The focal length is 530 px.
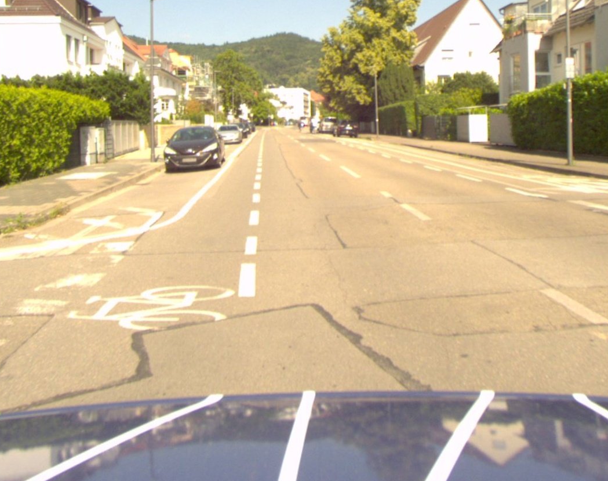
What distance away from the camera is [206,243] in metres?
7.34

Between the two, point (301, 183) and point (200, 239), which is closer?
point (200, 239)

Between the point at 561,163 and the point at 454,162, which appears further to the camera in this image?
the point at 454,162

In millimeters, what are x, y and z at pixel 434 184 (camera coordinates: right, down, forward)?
(3286, -1440, 13216)

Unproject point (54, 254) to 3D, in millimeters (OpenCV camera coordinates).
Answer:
(-3235, 134, 7074)

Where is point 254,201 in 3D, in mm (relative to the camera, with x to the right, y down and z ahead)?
(-1003, -827, 10676)

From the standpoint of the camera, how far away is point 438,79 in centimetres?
5115

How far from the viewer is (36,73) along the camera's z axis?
3115 centimetres

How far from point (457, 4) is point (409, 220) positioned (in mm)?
57086

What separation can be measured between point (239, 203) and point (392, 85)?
42.4 meters

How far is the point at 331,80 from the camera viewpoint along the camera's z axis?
54.7m

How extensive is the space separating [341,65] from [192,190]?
148 feet

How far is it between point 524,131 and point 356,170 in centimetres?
961

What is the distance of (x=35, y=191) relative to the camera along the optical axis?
12523 mm

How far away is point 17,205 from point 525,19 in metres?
27.9

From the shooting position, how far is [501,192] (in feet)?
38.5

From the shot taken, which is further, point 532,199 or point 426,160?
point 426,160

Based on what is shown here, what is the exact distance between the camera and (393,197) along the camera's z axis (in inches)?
438

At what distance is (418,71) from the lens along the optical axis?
189ft

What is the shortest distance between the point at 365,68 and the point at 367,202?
4272 centimetres

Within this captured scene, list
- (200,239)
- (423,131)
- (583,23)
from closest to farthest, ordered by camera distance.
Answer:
(200,239)
(583,23)
(423,131)

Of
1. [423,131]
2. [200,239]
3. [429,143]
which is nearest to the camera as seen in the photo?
[200,239]

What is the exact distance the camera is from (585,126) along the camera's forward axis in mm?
17634
